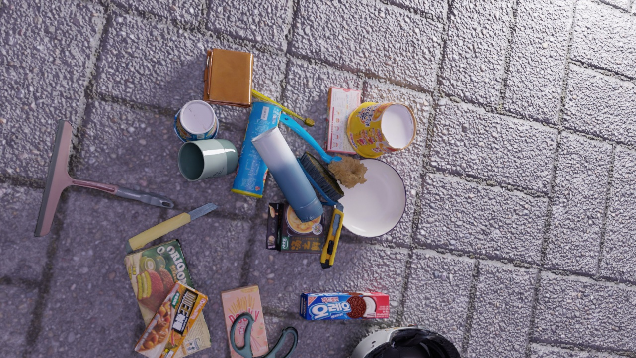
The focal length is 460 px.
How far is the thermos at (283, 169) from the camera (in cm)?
98.7
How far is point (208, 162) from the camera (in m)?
0.94
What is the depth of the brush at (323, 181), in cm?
105.3
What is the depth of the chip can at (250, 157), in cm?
102.4
